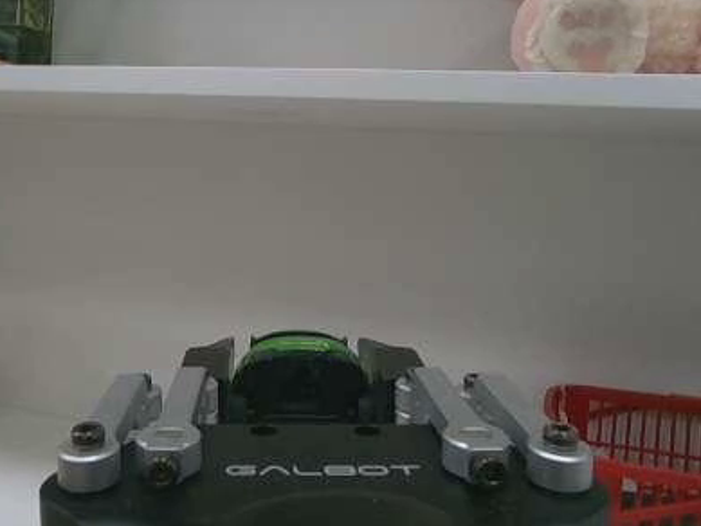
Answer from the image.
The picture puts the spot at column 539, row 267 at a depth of 0.641 metres.
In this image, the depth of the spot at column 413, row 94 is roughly 0.408 metres.
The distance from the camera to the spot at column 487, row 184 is 0.641 metres.
